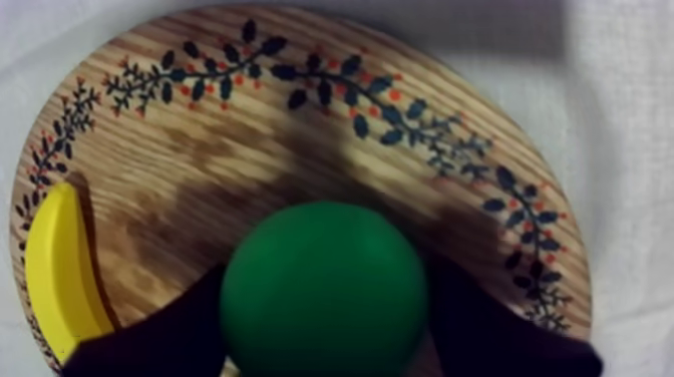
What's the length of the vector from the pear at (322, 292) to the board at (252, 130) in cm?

6.4 centimetres

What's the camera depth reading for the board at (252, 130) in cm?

13.0 centimetres

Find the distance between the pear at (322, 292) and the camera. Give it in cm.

9.2 centimetres

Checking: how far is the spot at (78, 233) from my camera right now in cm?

14.0 centimetres

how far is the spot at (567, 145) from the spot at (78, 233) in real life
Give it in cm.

20.1 centimetres

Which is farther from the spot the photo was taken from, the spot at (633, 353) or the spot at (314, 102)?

the spot at (633, 353)

